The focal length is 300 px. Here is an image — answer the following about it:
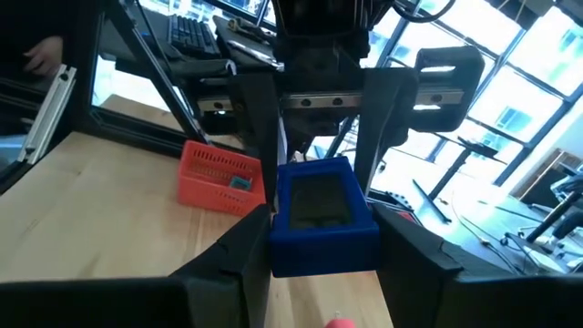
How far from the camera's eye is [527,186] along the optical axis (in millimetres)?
4095

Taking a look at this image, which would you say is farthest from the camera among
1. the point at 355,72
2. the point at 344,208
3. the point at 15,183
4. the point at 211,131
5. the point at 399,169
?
the point at 399,169

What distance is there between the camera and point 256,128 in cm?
16.9

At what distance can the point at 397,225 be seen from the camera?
8.5cm

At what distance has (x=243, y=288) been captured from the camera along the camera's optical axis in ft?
0.21

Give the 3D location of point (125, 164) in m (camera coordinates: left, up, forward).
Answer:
(0.279, -0.001, 0.475)

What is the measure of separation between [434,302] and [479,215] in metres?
4.11

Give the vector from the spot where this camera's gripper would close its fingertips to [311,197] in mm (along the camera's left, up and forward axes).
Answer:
(5, 6, 5)

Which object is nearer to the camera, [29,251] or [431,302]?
[431,302]

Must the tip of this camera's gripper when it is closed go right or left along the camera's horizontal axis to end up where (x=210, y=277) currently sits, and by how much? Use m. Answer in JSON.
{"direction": "left", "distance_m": 0.028}

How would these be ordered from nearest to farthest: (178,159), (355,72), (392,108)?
1. (392,108)
2. (355,72)
3. (178,159)

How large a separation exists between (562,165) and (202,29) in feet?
14.89

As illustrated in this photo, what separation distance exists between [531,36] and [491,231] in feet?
7.58

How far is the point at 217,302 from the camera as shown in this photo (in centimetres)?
4.9

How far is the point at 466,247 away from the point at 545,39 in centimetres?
267.9

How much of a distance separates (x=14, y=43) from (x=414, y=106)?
1116 millimetres

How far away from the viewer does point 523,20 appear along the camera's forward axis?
130.40 inches

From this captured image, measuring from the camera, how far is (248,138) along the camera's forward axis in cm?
20.2

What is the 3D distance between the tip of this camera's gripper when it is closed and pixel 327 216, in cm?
1.0

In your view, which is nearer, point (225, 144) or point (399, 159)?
point (225, 144)

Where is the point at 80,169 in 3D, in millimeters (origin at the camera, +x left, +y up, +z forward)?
(314, -9, 424)

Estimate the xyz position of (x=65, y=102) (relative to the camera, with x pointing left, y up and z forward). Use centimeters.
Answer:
(34.6, 9.1, 43.5)

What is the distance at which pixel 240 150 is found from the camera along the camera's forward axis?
0.65 m

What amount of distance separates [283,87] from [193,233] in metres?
0.30

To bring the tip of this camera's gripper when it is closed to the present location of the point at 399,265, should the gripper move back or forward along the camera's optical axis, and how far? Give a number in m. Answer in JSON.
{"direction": "back", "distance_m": 0.031}

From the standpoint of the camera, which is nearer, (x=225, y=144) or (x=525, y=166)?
(x=225, y=144)

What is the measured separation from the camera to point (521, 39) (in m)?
3.41
